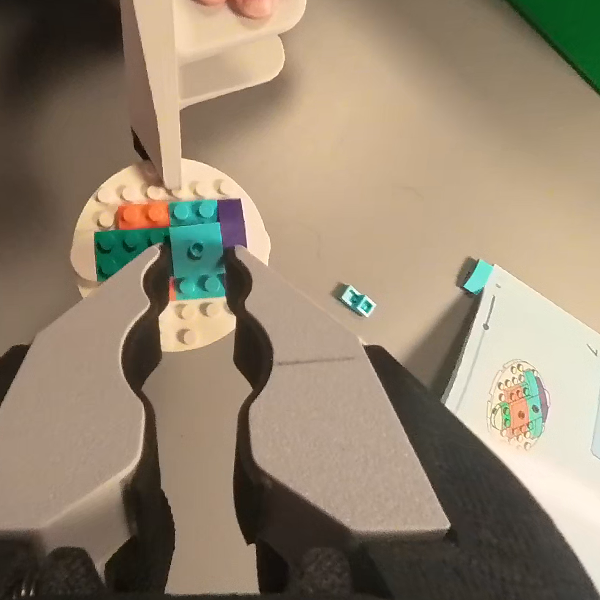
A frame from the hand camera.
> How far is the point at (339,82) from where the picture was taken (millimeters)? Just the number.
264
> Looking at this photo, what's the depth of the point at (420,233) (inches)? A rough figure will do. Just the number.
10
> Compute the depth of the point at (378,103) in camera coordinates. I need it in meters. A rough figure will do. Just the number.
0.27
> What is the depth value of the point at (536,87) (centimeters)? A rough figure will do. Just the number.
30
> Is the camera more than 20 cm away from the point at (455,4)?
yes
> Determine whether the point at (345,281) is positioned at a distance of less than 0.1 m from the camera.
no
